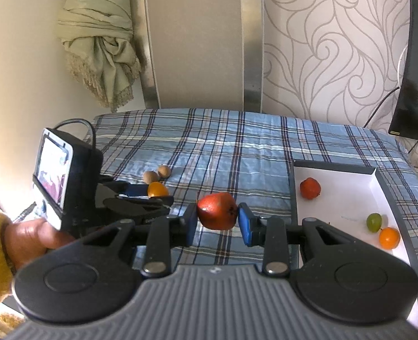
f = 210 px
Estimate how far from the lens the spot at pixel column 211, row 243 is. 26.7 centimeters
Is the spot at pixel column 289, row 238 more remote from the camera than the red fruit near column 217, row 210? no
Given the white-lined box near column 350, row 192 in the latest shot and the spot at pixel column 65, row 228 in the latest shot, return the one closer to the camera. the spot at pixel column 65, row 228 in the latest shot
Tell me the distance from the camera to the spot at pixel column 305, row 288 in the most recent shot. 4.5 centimeters
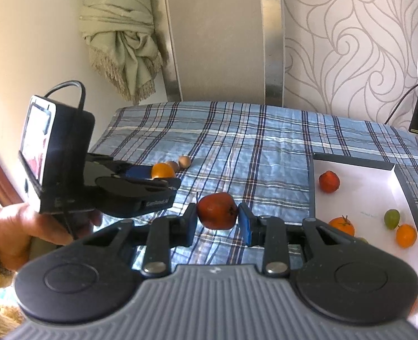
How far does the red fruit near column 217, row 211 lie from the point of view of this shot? 13.1 centimeters
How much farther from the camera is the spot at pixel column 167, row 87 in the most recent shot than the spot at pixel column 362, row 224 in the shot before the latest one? 41.6 centimeters
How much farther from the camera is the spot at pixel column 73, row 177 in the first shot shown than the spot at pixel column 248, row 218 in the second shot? 3.1 centimeters
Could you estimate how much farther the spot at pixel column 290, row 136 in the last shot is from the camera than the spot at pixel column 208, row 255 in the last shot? 19.0 centimeters
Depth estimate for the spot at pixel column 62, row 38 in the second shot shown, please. 38.8 centimeters
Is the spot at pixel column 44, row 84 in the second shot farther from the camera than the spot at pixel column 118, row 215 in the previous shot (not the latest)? yes
